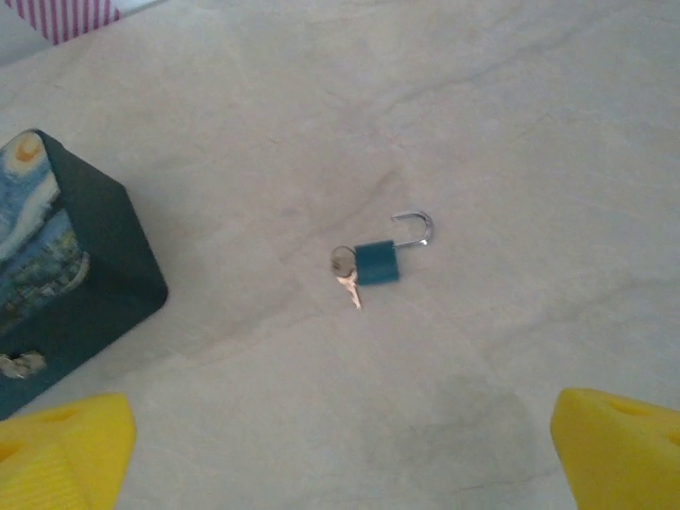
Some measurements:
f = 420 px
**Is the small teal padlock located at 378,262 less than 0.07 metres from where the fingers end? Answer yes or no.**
no

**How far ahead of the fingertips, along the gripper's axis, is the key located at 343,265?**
0.168 metres

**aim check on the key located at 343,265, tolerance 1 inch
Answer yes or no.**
no

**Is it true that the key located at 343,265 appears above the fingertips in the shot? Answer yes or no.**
yes

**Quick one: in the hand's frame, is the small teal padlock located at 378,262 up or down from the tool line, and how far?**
0.042 metres down

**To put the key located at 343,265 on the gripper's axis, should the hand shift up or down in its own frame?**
down

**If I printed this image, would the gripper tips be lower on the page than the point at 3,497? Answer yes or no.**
no

